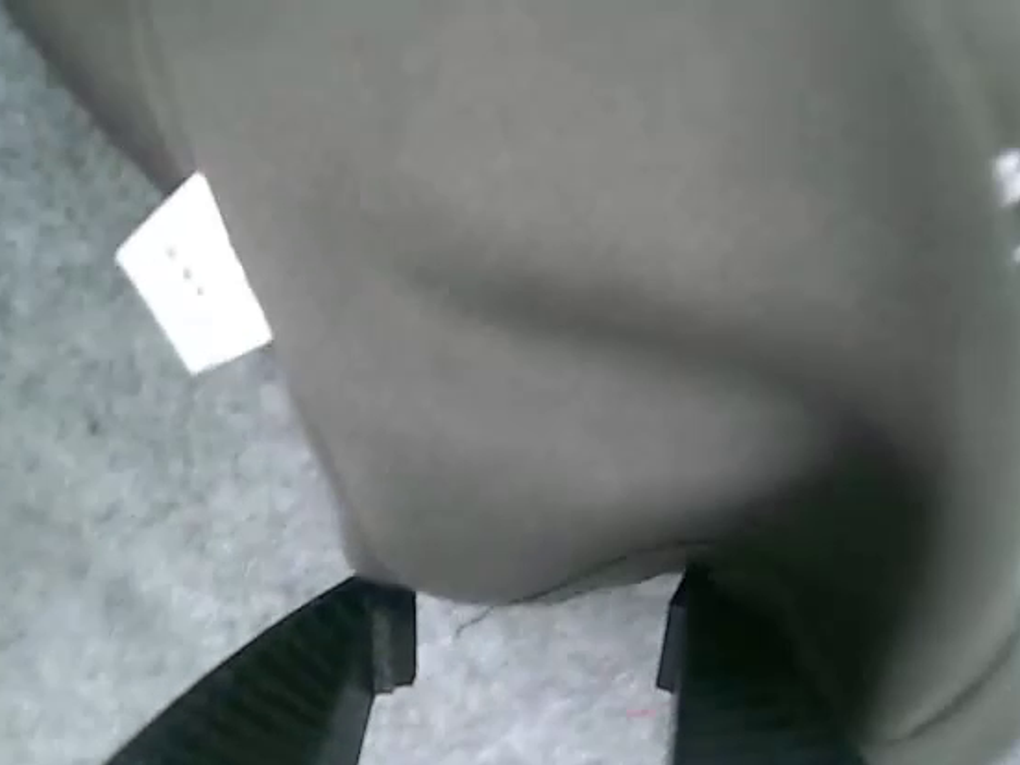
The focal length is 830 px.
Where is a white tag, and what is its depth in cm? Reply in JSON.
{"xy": [180, 259], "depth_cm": 12.5}
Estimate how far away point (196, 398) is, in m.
0.137
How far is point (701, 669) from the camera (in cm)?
10.4
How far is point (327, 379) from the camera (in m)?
0.126
